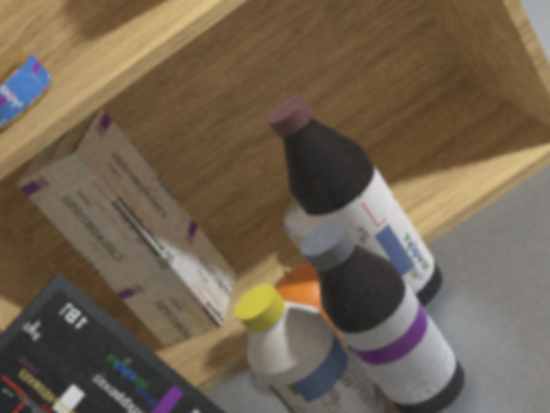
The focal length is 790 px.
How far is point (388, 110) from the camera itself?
0.805 metres

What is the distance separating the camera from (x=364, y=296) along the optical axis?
0.471m

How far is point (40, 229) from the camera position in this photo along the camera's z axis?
2.544 feet

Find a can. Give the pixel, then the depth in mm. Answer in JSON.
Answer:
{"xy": [0, 98], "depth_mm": 607}

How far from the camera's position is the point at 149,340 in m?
0.764

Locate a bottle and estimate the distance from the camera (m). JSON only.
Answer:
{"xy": [351, 193], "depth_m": 0.550}

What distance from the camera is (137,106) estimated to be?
0.747m

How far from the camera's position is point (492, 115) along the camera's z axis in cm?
73.2
